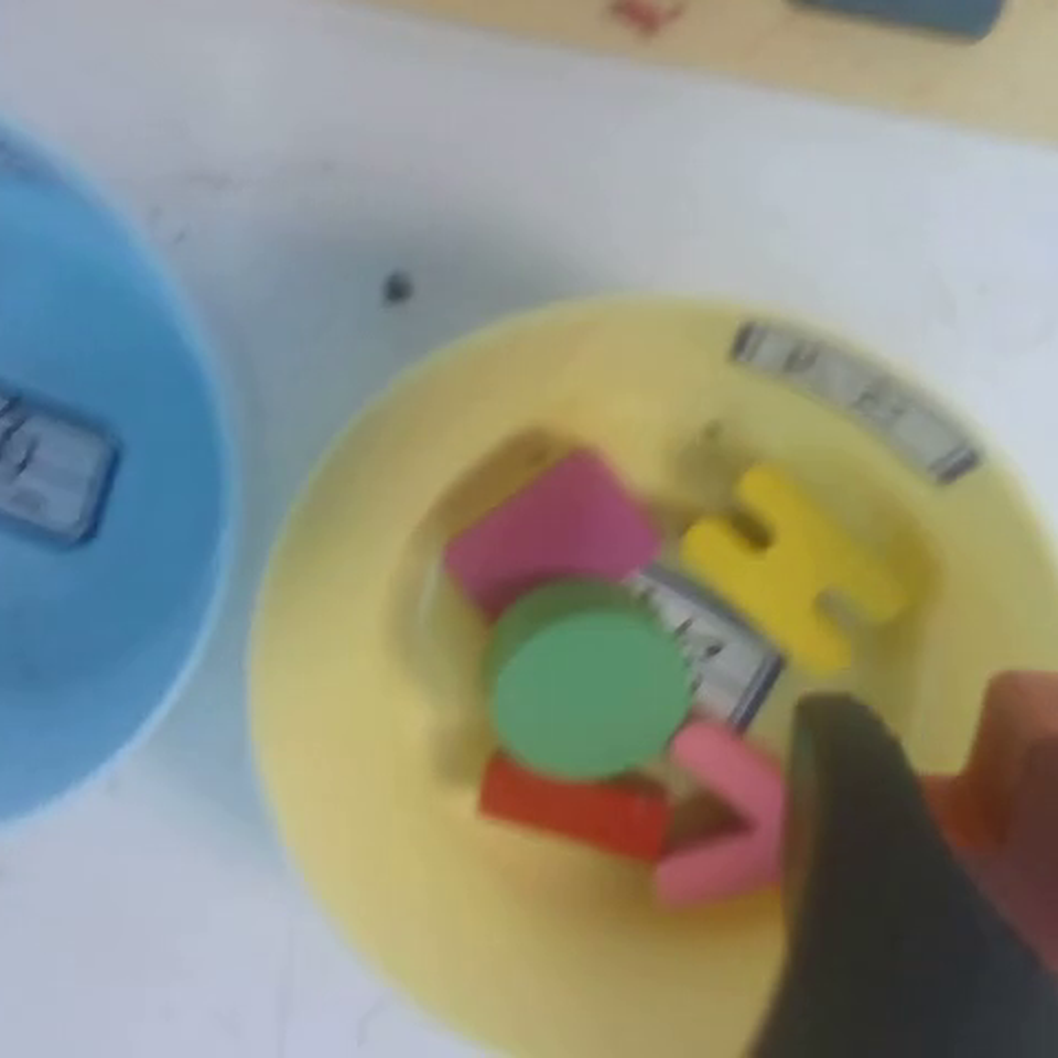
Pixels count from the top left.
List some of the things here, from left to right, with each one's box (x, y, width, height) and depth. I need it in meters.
pink block: [445, 450, 214, 167]; 0.220 m
pink block: [655, 721, 132, 185]; 0.221 m

